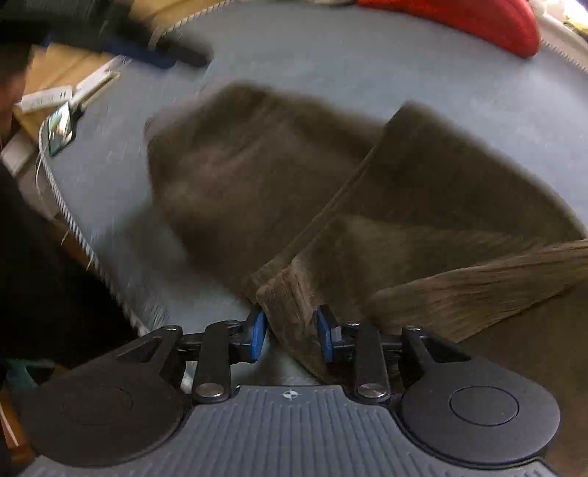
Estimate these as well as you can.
Is pixel (x=205, y=127) further back in the scene than pixel (x=417, y=218)?
A: No
B: Yes
B
Can you tell if pixel (x=275, y=19) is more than 100 cm away from the camera?
A: Yes
B: No
B
Which is nearest the camera out of pixel (x=430, y=154) and pixel (x=216, y=129)?
A: pixel (x=216, y=129)
B: pixel (x=430, y=154)
B
